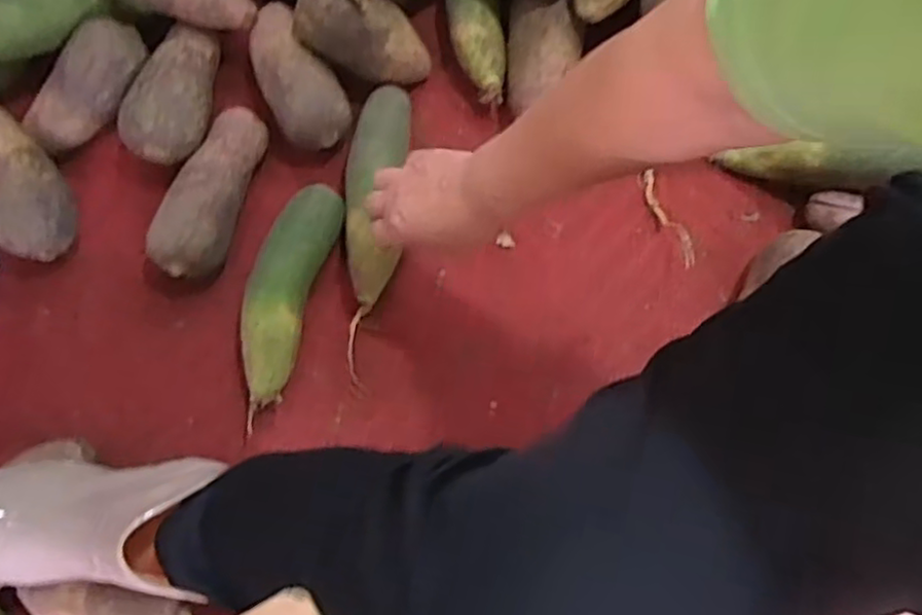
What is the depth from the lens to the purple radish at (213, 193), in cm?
65.7
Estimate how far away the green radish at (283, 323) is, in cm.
63.5
